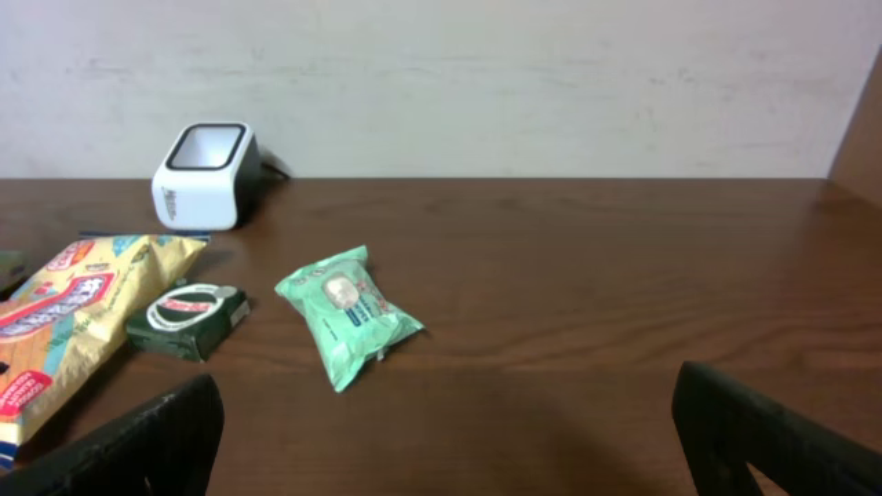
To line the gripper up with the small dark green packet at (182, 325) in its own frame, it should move 18.7 cm to the left and 11.7 cm down.
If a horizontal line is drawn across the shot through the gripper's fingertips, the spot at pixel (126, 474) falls below it.
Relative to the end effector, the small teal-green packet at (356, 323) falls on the left.
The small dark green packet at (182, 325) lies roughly 29.6 cm from the fingertips.
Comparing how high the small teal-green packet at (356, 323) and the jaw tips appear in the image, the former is higher.
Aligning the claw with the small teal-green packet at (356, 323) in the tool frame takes 5.9 cm to the left and 11.0 cm down.
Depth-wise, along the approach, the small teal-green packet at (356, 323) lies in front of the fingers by 19.4 cm.
